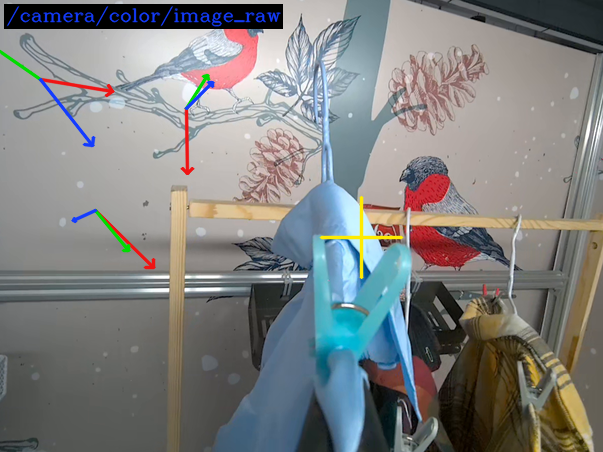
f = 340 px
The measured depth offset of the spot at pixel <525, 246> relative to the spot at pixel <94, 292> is 26.6 centimeters.
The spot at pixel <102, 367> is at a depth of 65.1 centimeters.
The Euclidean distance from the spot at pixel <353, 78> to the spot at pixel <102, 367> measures 66.4 centimeters.
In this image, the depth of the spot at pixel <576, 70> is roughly 74.3 centimeters.
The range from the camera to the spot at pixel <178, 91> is 57.3 centimeters.
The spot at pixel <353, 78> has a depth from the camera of 63.9 centimeters.
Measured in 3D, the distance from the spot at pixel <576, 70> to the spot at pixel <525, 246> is 41.6 centimeters.
